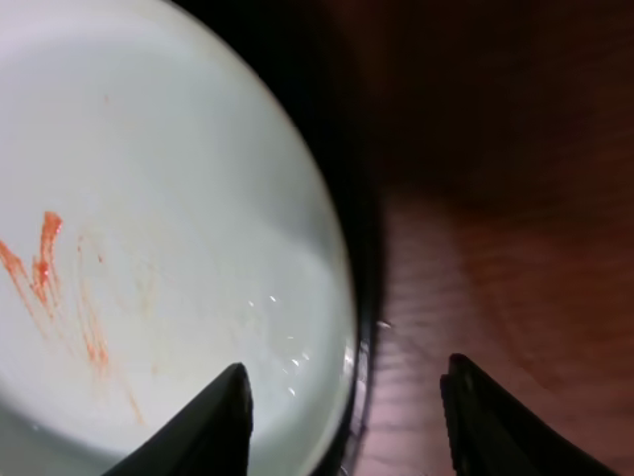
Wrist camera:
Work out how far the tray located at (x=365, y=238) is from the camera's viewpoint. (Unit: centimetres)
Approx. 14.3 cm.
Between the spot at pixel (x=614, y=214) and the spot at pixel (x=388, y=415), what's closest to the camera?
The spot at pixel (x=614, y=214).
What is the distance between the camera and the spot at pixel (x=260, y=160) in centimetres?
Approx. 13.4 cm.
